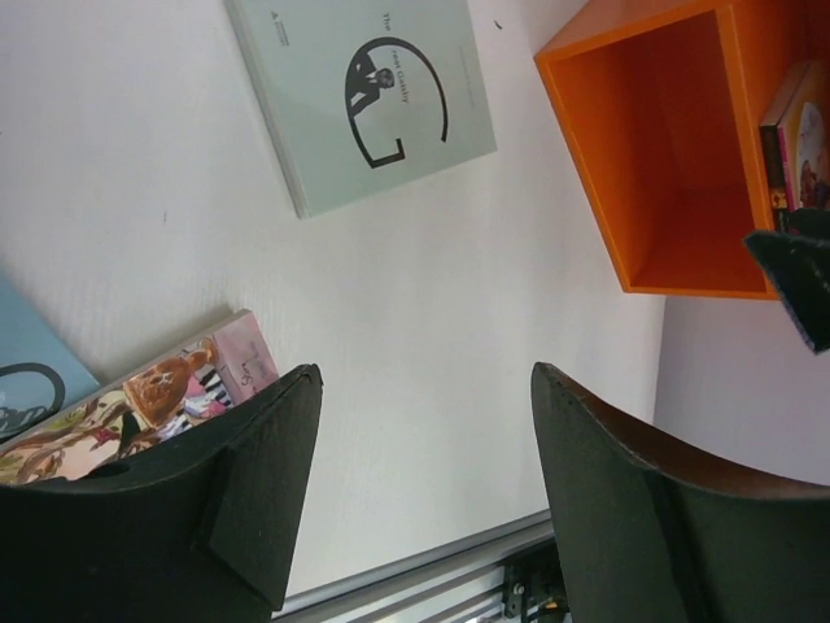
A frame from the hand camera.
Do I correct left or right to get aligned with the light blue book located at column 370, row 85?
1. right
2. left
2. left

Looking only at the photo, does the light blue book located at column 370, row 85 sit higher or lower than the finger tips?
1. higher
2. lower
1. higher

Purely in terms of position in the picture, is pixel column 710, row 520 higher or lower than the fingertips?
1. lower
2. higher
1. lower

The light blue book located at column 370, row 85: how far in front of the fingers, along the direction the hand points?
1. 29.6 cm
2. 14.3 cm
1. 29.6 cm

